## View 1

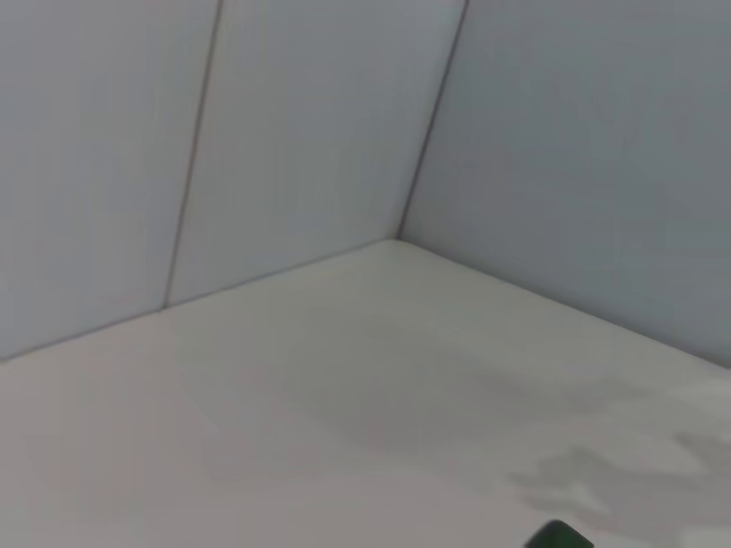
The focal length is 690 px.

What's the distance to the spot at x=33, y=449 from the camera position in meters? 0.329 metres
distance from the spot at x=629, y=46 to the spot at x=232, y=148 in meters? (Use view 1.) 0.410 metres
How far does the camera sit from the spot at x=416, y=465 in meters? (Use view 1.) 0.395 metres
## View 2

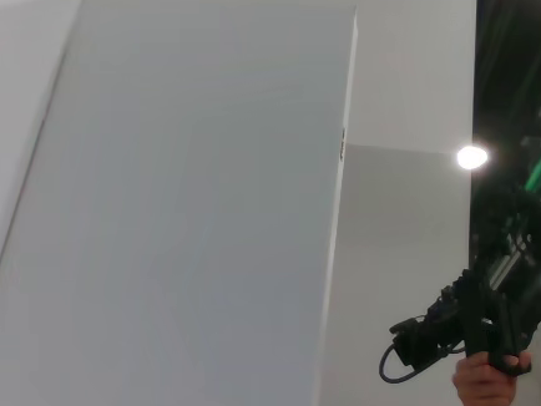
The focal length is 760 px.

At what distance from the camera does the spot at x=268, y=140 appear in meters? 0.958 metres
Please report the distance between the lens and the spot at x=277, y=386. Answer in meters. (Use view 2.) 0.827 metres
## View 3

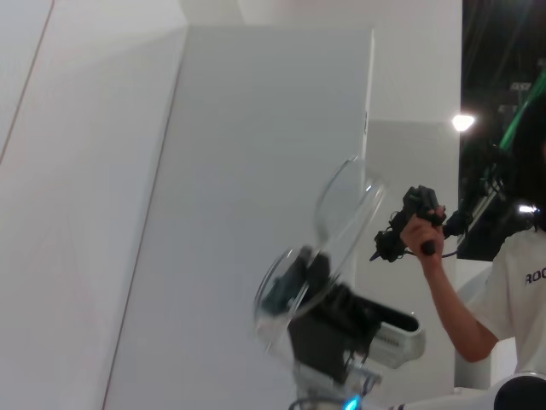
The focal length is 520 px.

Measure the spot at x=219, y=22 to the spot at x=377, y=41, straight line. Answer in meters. 1.104 metres
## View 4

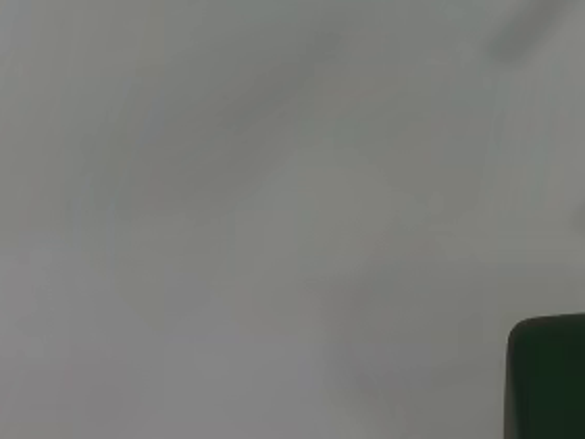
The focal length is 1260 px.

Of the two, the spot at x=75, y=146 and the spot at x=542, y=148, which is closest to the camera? The spot at x=542, y=148
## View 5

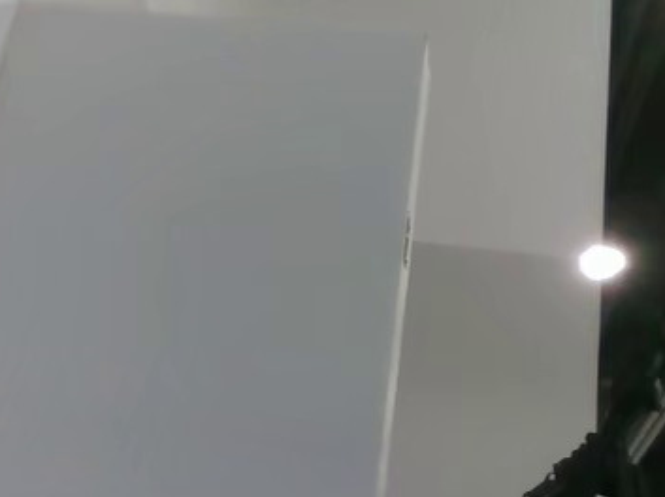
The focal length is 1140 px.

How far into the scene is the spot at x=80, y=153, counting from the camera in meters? 1.009 metres
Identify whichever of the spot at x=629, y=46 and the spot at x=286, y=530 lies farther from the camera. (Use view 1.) The spot at x=629, y=46
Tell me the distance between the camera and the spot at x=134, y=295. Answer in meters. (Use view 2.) 0.878 metres
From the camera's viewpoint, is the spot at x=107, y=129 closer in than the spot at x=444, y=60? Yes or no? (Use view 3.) Yes
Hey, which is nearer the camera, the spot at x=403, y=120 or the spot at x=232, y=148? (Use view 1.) The spot at x=232, y=148
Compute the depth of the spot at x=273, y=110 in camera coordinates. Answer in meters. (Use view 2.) 0.978 metres
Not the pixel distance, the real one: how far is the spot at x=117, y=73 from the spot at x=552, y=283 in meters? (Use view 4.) 0.182 metres
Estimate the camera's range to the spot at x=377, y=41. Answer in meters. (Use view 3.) 2.248 metres
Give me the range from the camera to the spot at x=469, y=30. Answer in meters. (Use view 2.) 2.288 metres
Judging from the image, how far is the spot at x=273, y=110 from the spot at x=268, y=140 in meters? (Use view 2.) 0.045 metres
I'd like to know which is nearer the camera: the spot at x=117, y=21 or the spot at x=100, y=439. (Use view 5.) The spot at x=100, y=439
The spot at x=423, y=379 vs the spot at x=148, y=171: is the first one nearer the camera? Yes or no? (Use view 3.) No
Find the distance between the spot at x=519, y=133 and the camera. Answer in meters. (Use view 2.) 5.089 metres
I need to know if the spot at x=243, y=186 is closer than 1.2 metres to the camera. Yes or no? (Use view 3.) Yes
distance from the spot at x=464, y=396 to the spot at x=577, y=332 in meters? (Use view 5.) 0.235 metres
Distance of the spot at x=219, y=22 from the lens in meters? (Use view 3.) 1.348 metres
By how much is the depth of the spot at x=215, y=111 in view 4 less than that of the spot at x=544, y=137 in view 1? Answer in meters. 0.300 metres
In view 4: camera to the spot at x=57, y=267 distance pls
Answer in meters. 0.405 metres
